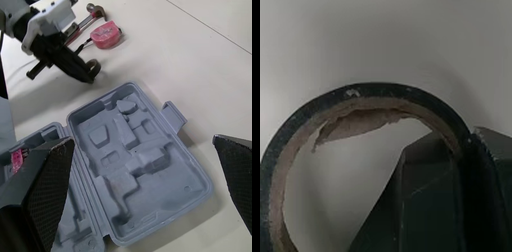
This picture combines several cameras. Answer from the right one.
Q1. What's the 3D distance the point at column 364, row 66 to the dark tape roll at pixel column 277, row 230? (in centimeters)
A1. Going straight from the point at column 364, row 66 to the dark tape roll at pixel column 277, row 230 covers 3.9 cm.

Q2. Estimate the camera's range to the dark tape roll at pixel column 277, row 230. (in centimeters)
A2. The z-distance from the camera to the dark tape roll at pixel column 277, row 230 is 9.1 cm.

Q3. Can you tell how far the point at column 364, row 66 is from the camera? (in centimeters)
A3. The camera sees the point at column 364, row 66 at a depth of 10.9 cm.

Q4. How far does the camera sit from the point at column 341, row 121? (in centimeters)
A4. The distance from the camera to the point at column 341, row 121 is 10.3 cm.

Q5. depth from camera for the point at column 463, row 171
(in centimeters)
A5. The camera sees the point at column 463, row 171 at a depth of 9.1 cm.

